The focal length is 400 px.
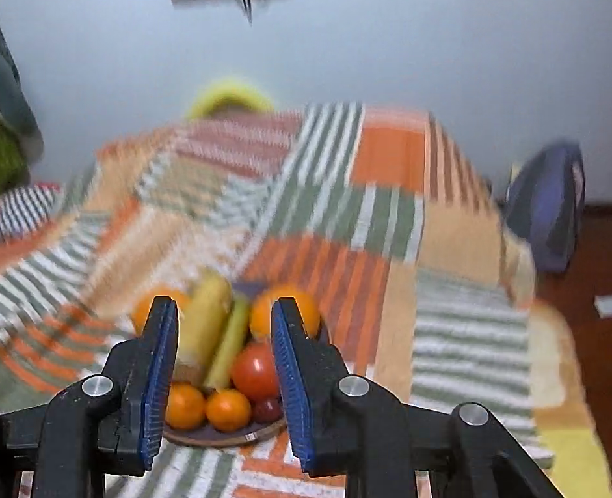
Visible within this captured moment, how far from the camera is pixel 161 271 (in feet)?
1.555

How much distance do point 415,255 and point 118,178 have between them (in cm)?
46.7

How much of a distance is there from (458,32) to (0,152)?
1824 mm

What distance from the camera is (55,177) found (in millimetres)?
1536

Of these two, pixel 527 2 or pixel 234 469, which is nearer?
pixel 234 469

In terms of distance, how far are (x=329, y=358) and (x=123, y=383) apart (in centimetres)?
4.7

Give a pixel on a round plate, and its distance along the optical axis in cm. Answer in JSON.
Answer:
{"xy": [212, 437], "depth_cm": 28.4}

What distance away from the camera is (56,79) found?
1262 mm

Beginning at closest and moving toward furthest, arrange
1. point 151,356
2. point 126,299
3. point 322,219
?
point 151,356 < point 126,299 < point 322,219

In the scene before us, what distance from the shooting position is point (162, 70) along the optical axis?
1.264 m

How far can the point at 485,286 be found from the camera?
0.474 metres

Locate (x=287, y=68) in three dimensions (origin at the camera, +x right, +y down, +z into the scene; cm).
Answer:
(-4.4, -60.6, 126.2)

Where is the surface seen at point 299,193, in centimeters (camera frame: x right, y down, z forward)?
(-0.9, -7.7, 56.5)

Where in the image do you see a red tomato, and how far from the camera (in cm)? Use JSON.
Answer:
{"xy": [255, 371], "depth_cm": 30.5}

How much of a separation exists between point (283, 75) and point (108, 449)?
4.488ft

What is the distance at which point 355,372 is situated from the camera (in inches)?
13.51

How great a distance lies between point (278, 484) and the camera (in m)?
0.259

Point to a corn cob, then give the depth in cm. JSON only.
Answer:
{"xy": [203, 322], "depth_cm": 31.4}

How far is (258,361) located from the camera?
1.014 ft

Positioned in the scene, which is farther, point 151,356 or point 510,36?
point 510,36
